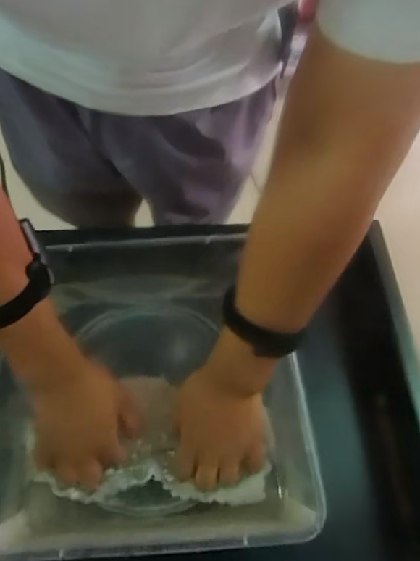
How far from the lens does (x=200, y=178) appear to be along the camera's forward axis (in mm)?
604

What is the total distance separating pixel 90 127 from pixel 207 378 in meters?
0.306

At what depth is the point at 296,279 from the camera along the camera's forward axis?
32.5 centimetres

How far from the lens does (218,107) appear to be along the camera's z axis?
512 mm

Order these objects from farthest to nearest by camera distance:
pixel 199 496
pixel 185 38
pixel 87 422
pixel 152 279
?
pixel 152 279, pixel 199 496, pixel 87 422, pixel 185 38

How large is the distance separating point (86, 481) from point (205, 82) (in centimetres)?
43.0

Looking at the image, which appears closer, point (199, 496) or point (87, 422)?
point (87, 422)

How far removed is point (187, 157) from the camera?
0.549 m

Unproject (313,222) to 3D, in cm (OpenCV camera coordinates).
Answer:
(6.1, -3.8, 30.4)

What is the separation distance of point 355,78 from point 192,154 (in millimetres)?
298

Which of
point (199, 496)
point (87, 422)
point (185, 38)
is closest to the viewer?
point (185, 38)

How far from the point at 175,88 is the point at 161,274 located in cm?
21.8

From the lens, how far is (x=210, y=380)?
0.459 m

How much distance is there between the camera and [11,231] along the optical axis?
1.141ft

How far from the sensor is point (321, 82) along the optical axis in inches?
10.94

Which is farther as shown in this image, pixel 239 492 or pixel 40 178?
pixel 40 178

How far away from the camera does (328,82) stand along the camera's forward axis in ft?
0.898

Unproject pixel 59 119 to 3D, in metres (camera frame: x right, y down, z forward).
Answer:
(-0.178, -0.187, 0.520)

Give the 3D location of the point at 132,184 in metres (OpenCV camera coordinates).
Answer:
(-0.109, -0.130, 0.614)

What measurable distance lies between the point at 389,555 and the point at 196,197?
48.0cm

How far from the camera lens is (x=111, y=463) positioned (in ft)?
1.643

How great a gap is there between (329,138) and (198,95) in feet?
0.789
